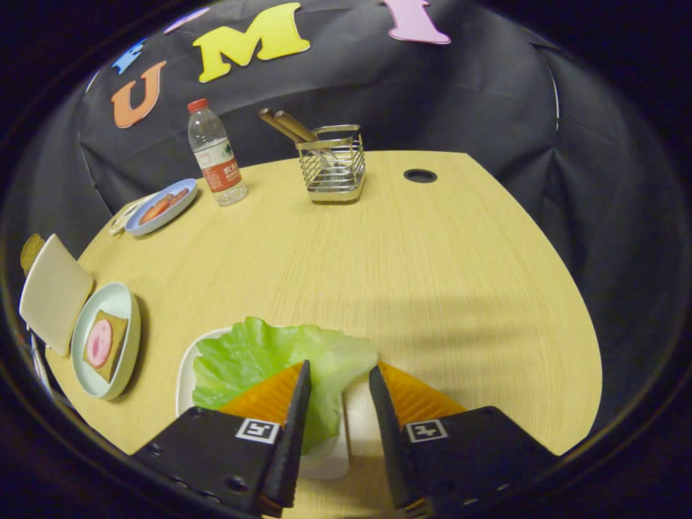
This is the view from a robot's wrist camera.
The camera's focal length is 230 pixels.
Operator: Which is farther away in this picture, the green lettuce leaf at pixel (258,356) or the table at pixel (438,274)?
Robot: table
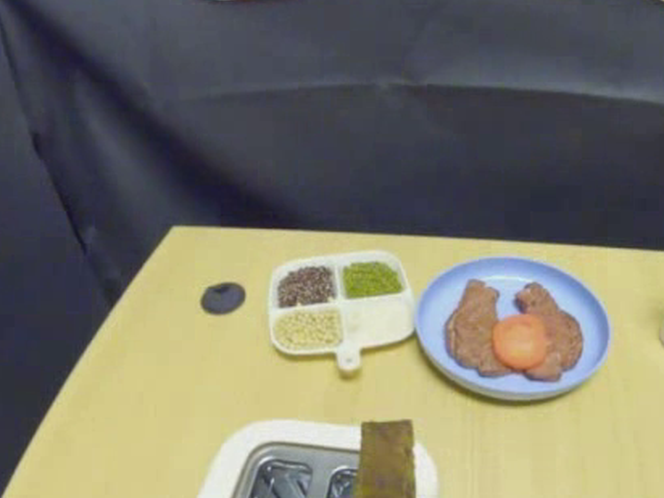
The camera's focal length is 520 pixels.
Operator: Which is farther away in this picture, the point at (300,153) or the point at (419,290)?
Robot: point at (300,153)
